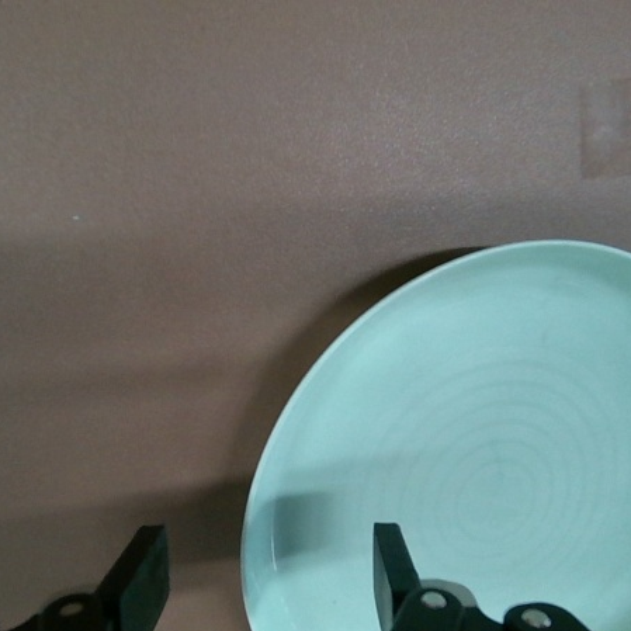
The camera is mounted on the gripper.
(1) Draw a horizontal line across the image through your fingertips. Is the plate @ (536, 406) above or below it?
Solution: above
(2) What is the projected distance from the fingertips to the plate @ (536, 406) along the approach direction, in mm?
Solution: 29
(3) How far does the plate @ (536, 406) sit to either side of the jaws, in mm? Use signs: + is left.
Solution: -91
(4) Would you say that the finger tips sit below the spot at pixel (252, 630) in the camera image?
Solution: no
